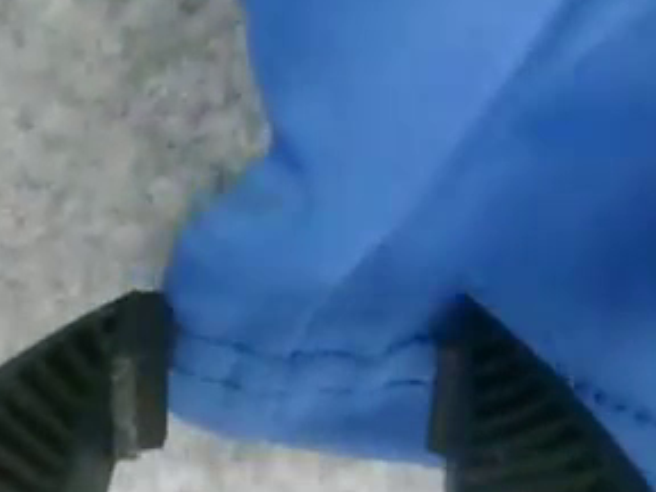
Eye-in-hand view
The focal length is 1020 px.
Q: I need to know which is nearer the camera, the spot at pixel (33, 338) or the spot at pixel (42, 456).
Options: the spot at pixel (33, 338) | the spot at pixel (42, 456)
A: the spot at pixel (42, 456)
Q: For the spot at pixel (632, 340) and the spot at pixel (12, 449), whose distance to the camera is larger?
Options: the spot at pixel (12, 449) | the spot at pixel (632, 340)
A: the spot at pixel (632, 340)
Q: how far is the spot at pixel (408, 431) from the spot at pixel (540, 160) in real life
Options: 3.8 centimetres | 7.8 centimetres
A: 3.8 centimetres
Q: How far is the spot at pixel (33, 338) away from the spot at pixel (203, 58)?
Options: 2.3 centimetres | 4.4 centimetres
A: 4.4 centimetres
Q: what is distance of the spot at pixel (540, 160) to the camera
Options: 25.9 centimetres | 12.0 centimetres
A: 12.0 centimetres
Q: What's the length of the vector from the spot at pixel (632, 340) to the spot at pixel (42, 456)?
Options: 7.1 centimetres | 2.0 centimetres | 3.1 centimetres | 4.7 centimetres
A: 7.1 centimetres
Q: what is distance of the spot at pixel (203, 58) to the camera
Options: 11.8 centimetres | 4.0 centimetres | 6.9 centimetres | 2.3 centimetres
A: 11.8 centimetres
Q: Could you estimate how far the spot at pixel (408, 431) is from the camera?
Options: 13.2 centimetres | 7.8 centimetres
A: 13.2 centimetres
